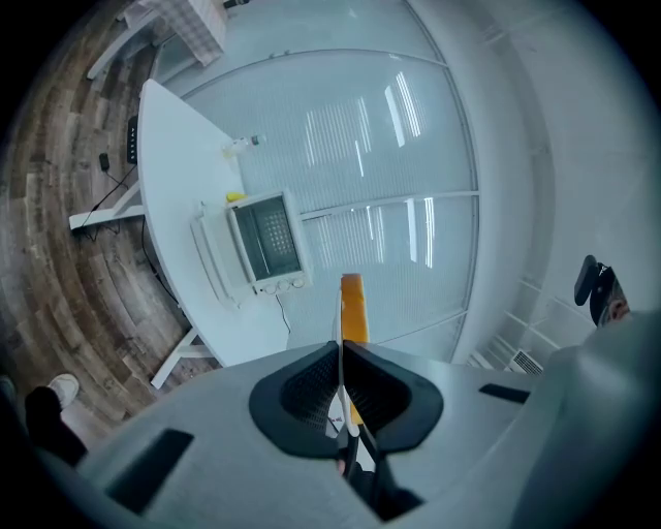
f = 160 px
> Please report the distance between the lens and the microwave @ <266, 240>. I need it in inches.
Approx. 32.5 in
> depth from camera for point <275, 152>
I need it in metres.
Approx. 0.708 m
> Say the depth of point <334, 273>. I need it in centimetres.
Approx. 97.8 cm
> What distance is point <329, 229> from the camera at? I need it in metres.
Approx. 0.888 m
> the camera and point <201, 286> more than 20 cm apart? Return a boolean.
True
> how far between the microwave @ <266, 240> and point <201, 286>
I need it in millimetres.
Approx. 503 mm
